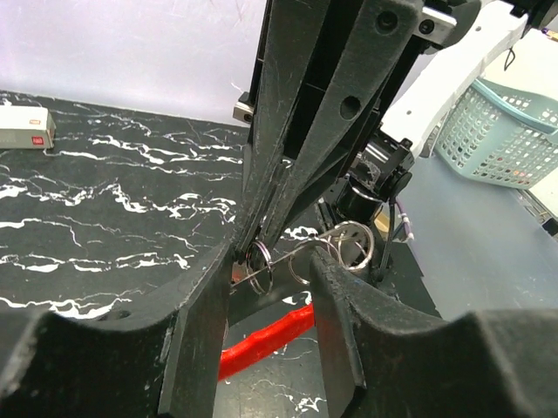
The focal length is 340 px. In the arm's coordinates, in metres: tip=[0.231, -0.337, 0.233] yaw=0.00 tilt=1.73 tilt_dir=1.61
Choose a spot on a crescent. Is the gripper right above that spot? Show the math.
Crescent: pixel (261, 347)
Where the gripper would land: (268, 254)
Error right in the picture ≈ 0.014 m (measured parallel to the ground, though from here the point appears left of the landing spot)
Error up in the picture ≈ -0.009 m
Picture right, in the arm's axes = (cos(yaw), sin(yaw)) = (cos(0.00), sin(0.00)) = (1.000, 0.000)
Picture up, in the arm's axes = (-sin(yaw), cos(yaw)) = (0.000, 1.000)
Move = error right · picture right + error up · picture up = 0.014 · (1.000, 0.000) + (-0.009) · (0.000, 1.000) = (0.014, -0.009) m
Target = tip + move = (0.231, -0.337) + (0.014, -0.009) = (0.245, -0.346) m
Distance to move = √(0.014² + (-0.009)²) = 0.017 m
Lined up (within 0.02 m)? 0.017 < 0.02, so yes
